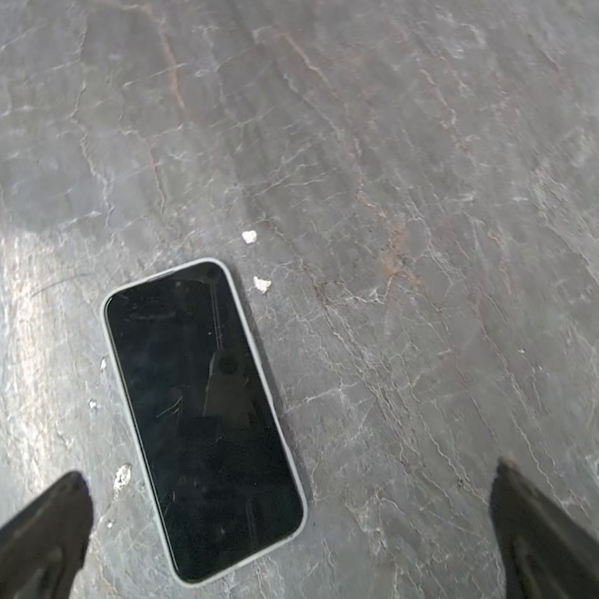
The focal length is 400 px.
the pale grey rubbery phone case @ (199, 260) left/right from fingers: 0.049m left
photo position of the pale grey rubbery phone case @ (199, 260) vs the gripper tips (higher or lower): higher
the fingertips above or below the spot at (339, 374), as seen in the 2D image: below
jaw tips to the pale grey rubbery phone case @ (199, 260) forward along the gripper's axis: 0.150m
